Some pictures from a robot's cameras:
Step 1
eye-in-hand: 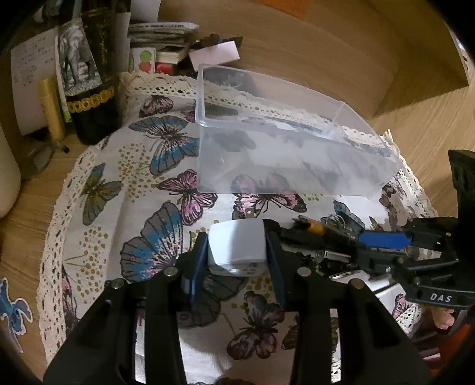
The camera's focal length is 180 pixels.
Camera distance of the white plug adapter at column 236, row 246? I'd say 10.0 cm.
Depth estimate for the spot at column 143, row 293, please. The depth is 6.5 cm.
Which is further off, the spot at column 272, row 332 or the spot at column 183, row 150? It would be the spot at column 183, row 150.
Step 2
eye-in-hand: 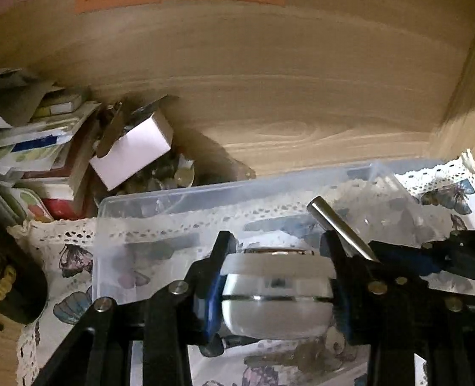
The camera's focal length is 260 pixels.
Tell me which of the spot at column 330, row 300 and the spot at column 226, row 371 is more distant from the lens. The spot at column 226, row 371 is farther.
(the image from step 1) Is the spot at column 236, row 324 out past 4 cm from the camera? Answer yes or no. Yes
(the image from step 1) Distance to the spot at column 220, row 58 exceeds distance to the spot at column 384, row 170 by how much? Something like 4.3 cm.
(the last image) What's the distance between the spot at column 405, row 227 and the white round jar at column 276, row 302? Close to 25.7 cm.
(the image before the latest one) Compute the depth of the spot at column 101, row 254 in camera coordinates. Close to 9.7 cm.
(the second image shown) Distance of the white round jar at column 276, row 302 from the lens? The camera is 8.2 cm from the white round jar at column 276, row 302.
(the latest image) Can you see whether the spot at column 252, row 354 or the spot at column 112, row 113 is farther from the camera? I think the spot at column 112, row 113.
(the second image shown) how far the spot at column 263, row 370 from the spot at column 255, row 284 ~13.2 cm
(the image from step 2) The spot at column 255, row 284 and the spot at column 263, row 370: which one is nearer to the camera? The nearer one is the spot at column 255, row 284.
